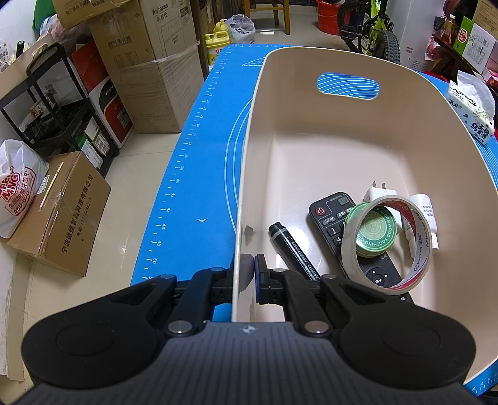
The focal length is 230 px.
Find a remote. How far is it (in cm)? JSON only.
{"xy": [329, 212], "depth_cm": 21.6}
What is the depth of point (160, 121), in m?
0.909
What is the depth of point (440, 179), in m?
0.186
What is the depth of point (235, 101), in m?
0.343
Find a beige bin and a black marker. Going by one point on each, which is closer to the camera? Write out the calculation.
Beige bin: pixel (312, 145), depth ≈ 28.4 cm
Black marker: pixel (294, 258), depth ≈ 20.1 cm
Compare the depths: 20.1 < 28.4
Closer to the camera: black marker
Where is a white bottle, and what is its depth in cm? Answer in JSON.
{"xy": [420, 200], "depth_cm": 19.4}
